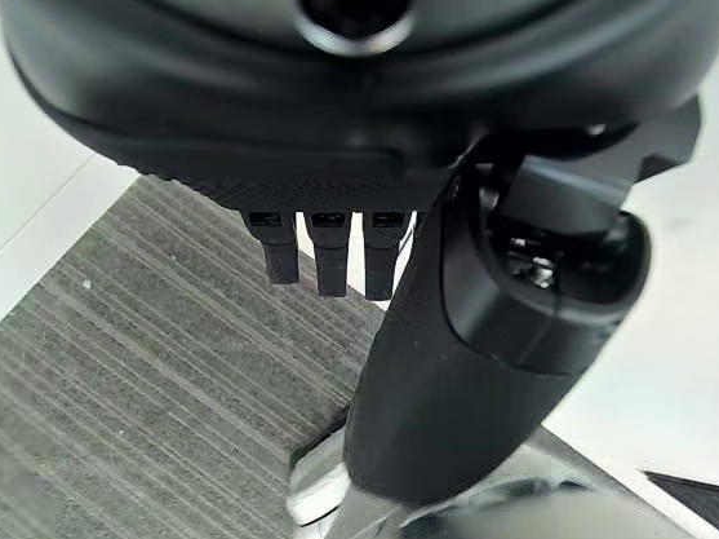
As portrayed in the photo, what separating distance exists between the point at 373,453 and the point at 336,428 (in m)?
0.519

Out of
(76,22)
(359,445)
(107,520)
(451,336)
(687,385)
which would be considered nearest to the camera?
(76,22)

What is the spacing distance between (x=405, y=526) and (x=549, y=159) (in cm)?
10.3

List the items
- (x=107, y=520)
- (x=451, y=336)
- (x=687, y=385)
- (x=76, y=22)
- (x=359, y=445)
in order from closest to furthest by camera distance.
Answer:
(x=76, y=22)
(x=451, y=336)
(x=359, y=445)
(x=687, y=385)
(x=107, y=520)

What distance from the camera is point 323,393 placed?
0.581m

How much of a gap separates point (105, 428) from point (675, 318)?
647 millimetres

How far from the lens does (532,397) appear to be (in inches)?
2.79

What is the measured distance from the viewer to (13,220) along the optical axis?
463mm

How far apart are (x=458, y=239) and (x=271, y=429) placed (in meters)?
0.570

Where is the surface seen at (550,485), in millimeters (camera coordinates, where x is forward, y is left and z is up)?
(109, -54, -61)

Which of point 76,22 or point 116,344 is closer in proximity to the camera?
point 76,22

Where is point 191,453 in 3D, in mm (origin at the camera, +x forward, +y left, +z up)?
(543, 235, -256)

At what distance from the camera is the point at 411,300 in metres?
0.076

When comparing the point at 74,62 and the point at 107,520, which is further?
the point at 107,520

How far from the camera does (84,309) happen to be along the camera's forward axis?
0.569 meters

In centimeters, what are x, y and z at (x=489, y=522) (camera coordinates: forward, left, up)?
(10.1, -3.5, -6.7)

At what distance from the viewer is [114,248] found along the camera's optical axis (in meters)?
0.594

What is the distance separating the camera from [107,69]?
0.049 meters

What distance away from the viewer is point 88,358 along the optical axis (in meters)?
0.555

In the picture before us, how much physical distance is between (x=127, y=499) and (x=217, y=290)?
0.995 ft

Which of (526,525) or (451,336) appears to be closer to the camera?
(451,336)

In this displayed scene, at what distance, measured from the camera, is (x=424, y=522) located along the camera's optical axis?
10.6 centimetres

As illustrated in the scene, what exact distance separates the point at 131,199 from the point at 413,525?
649mm
